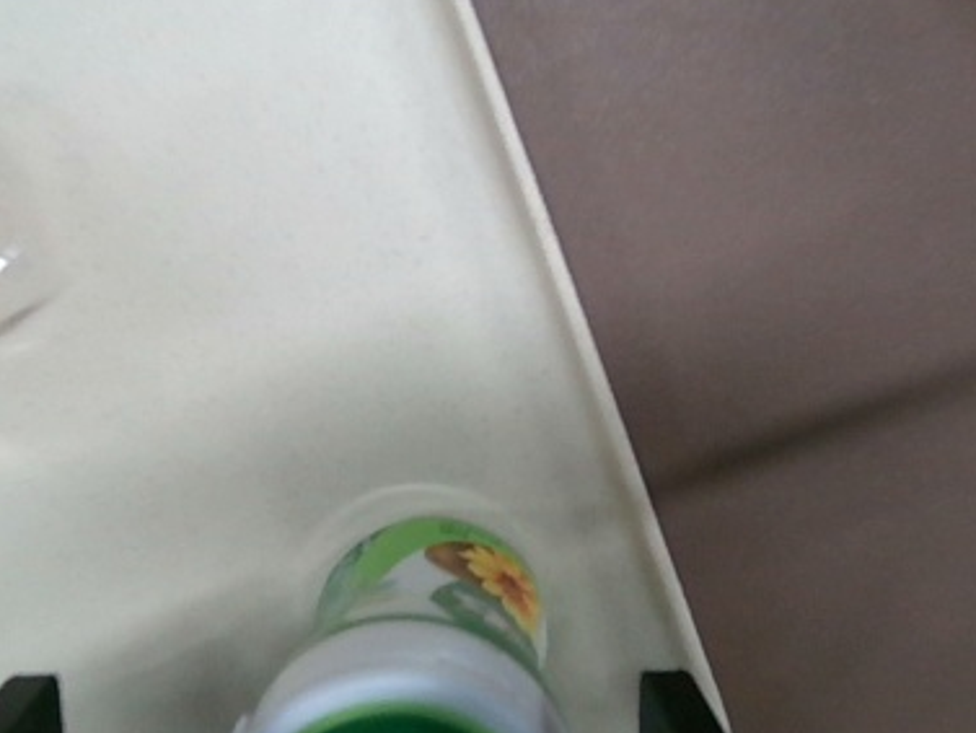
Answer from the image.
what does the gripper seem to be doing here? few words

Reaching for or handling a container

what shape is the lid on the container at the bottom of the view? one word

Round

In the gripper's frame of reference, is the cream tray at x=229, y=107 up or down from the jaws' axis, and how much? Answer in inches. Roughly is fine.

4 in up in the wrist view.

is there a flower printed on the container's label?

Yes, a yellow-orange one

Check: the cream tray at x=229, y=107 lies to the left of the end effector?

Yes

